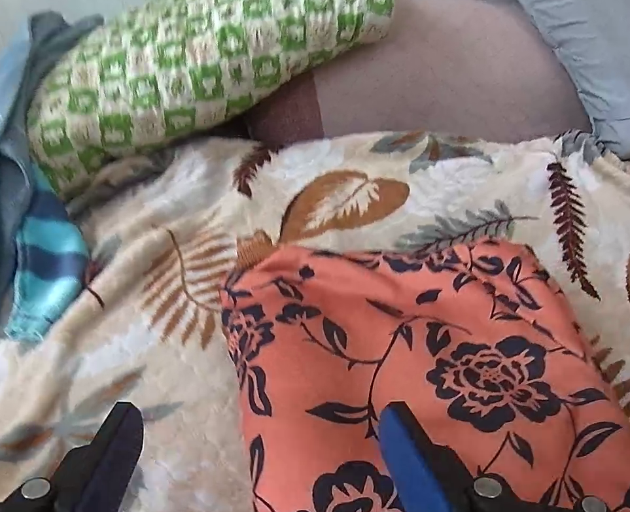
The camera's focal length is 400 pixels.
Q: From the camera's viewpoint, is pixel (322,157) closer in than pixel (4,409)? Answer yes or no.
A: no
Q: From the camera's viewpoint, is pixel (97,87) closer in than pixel (500,40)? Answer yes or no.
A: yes
Q: From the camera's viewpoint, is pixel (358,123) closer in than pixel (593,399)? Answer yes or no.
A: no
Q: Tell me the distance from the viewpoint to pixel (551,91). Report lengths in cm. Leave out the unit.
A: 53
Q: Distance from pixel (4,409) to pixel (551,91)? Report lengths in cm. Leave out the unit.
A: 81
